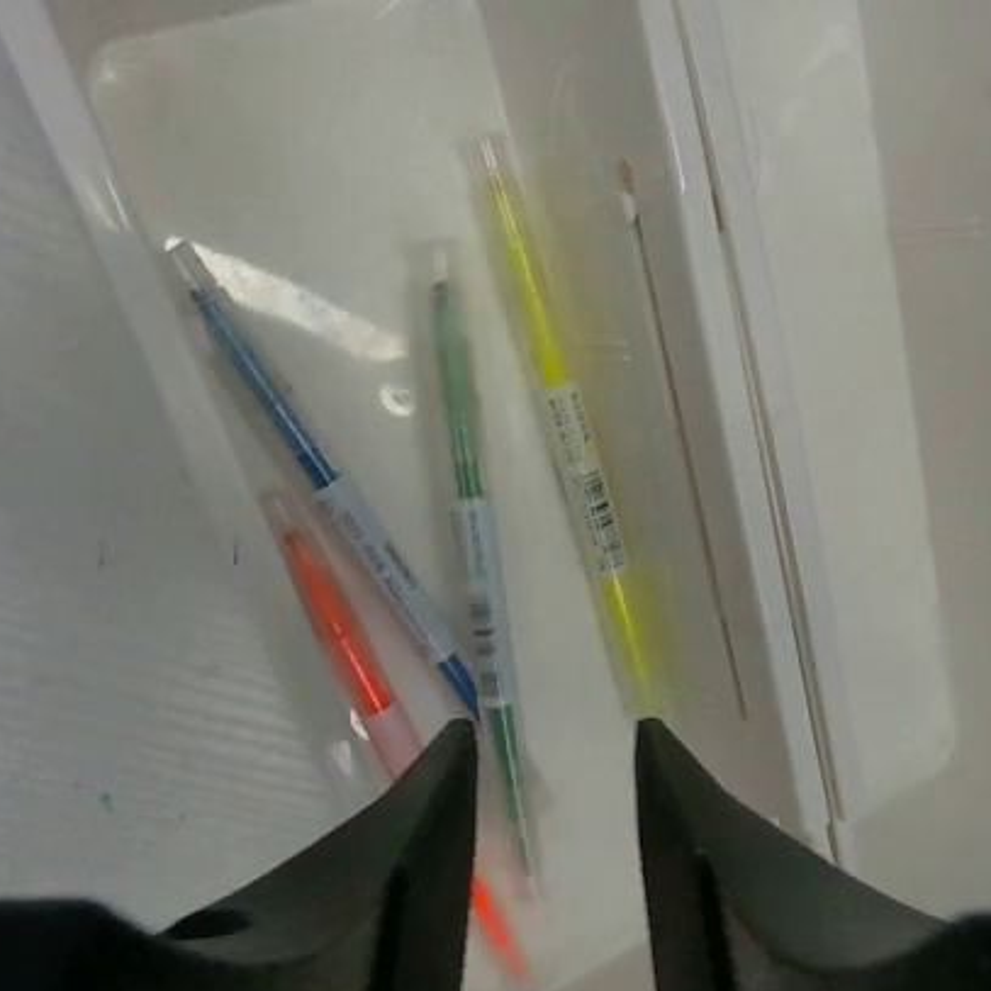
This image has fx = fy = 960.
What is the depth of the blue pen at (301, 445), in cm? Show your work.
True span ≈ 11.7 cm
Edges: (170, 252), (478, 704)
Apparent span = √((478 - 170)² + (704 - 252)²) = 547 px
Depth = focal length × true span / apparent span = 960 × 11.7 / 547 = 20.5 cm
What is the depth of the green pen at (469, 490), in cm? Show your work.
True span ≈ 15.9 cm
Edges: (433, 250), (527, 876)
Apparent span = √((527 - 433)² + (876 - 250)²) = 633 px
Depth = focal length × true span / apparent span = 960 × 15.9 / 633 = 24.1 cm
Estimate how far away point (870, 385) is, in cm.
25.9
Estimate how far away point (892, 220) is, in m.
0.245
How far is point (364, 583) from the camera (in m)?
0.213
